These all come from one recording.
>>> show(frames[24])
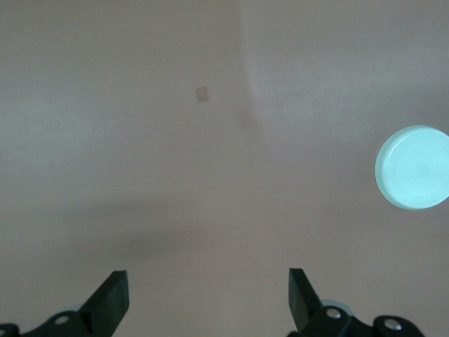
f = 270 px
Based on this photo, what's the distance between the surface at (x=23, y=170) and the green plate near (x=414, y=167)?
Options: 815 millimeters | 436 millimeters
815 millimeters
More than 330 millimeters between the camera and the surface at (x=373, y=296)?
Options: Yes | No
Yes
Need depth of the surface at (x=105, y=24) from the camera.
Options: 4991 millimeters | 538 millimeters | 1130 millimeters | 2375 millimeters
538 millimeters
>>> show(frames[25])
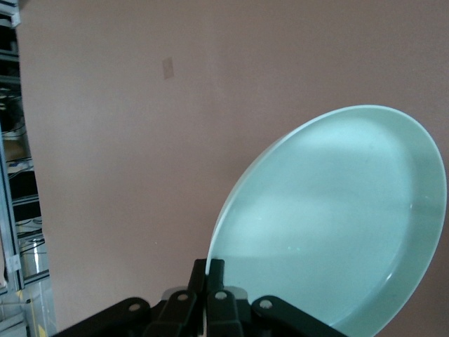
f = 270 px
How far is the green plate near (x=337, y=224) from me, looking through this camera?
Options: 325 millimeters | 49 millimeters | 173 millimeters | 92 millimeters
173 millimeters
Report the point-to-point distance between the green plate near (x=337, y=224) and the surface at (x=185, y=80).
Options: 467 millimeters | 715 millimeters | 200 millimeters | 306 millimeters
306 millimeters
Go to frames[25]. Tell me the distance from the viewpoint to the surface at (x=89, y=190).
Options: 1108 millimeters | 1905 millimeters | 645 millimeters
645 millimeters
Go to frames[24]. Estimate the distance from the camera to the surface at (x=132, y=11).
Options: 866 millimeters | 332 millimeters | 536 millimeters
536 millimeters
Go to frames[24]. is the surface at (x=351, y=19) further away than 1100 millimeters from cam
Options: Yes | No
No
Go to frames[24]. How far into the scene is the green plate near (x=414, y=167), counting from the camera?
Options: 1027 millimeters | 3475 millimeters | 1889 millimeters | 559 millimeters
559 millimeters
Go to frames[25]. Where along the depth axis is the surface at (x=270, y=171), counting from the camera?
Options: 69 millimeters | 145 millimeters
145 millimeters
